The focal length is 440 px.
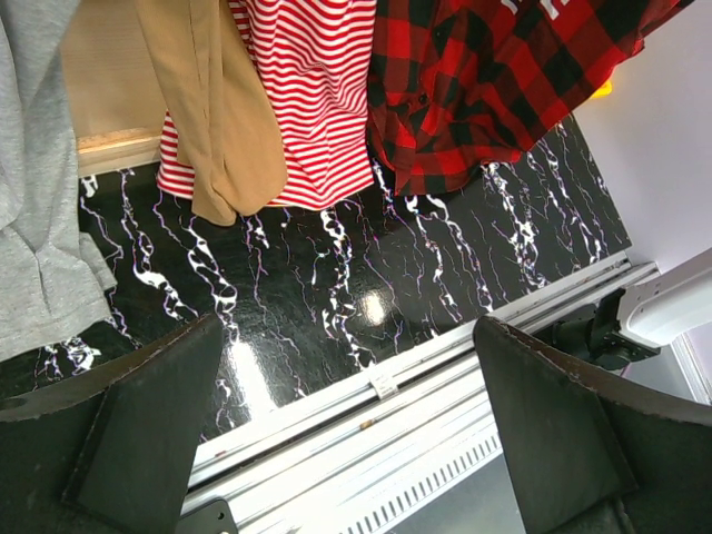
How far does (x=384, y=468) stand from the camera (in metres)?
0.497

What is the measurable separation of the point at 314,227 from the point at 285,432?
0.240 meters

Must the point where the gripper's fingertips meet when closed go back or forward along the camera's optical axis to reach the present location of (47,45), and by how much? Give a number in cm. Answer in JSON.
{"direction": "forward", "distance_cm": 14.2}

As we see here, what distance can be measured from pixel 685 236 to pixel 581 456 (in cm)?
85.9

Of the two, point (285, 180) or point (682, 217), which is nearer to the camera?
point (285, 180)

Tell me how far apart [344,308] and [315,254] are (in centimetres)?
7.5

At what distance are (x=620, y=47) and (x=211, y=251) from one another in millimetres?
451

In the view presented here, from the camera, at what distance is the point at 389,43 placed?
0.517 m

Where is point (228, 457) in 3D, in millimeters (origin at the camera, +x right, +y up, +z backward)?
(-131, -190, -438)

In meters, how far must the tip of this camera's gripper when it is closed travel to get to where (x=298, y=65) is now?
0.344

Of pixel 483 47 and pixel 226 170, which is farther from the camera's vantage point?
pixel 483 47

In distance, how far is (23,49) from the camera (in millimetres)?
285

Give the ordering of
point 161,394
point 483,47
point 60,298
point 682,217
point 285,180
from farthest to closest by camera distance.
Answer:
point 682,217 > point 483,47 > point 285,180 > point 60,298 > point 161,394

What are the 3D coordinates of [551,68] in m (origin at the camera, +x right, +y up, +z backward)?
(0.208, 0.218, -0.462)

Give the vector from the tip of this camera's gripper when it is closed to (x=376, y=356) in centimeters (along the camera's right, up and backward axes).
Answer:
(2.5, -8.5, -38.0)

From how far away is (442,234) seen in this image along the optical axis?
618 millimetres

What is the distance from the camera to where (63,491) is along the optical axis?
6.8 cm

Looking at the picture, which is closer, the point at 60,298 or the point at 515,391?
the point at 515,391

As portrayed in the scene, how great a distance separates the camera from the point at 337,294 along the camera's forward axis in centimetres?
52.9

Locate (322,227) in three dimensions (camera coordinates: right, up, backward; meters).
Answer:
(-0.044, 0.054, -0.542)

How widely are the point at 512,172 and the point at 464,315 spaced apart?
27.1cm

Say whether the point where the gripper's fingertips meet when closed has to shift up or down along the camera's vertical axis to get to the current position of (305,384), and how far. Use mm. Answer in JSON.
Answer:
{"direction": "down", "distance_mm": 108}

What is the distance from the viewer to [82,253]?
1.374 ft

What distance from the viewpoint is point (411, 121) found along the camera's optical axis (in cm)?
59.1

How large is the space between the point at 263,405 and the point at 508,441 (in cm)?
38.2

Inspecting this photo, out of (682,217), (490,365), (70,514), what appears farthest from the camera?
(682,217)

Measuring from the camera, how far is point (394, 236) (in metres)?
0.583
